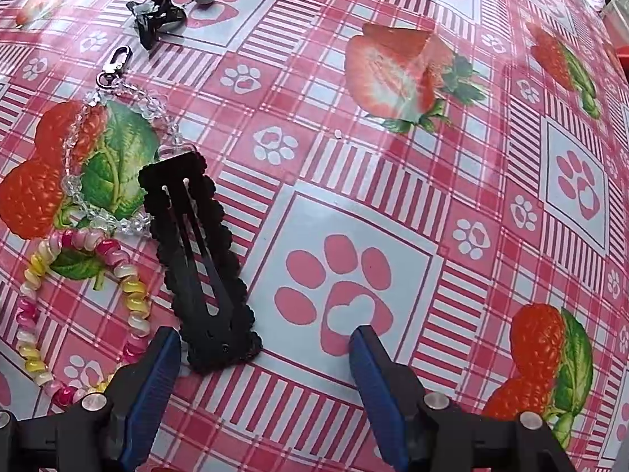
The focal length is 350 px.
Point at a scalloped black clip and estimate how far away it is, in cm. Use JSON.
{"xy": [183, 208], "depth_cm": 13.0}
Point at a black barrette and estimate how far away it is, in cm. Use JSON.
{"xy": [158, 12], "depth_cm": 14.8}
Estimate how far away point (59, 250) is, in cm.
12.7
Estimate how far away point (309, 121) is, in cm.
14.8
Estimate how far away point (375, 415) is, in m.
0.088
